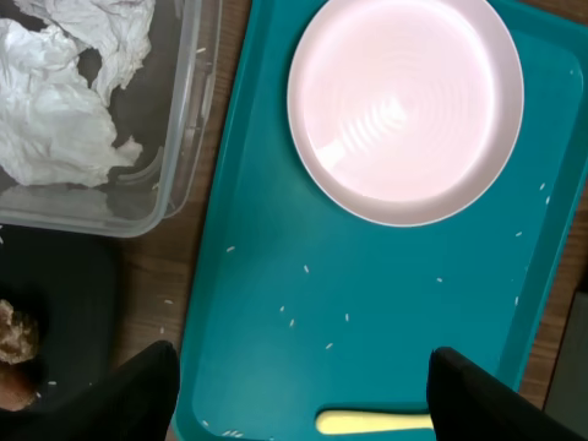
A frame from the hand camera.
What's the straight distance from the spot at pixel x=571, y=148 over to the spot at pixel x=219, y=54?
a. 171 mm b. 305 mm c. 972 mm d. 545 mm

b

How far does the camera sit from the spot at pixel x=557, y=385?
a. 373 mm b. 191 mm c. 731 mm

a

Compare the spot at pixel x=355, y=66 with the spot at pixel x=398, y=339: which one is closer to the camera?
a. the spot at pixel x=398, y=339 b. the spot at pixel x=355, y=66

b

Calculate the distance from the spot at pixel x=505, y=42 to the spot at pixel x=557, y=385.
a. 216 mm b. 319 mm

b

camera to the spot at pixel x=414, y=140 distance pls
a. 795 mm b. 316 mm c. 501 mm

b

Is the spot at pixel x=571, y=148 out past 500 mm from the camera?
a. No b. Yes

a

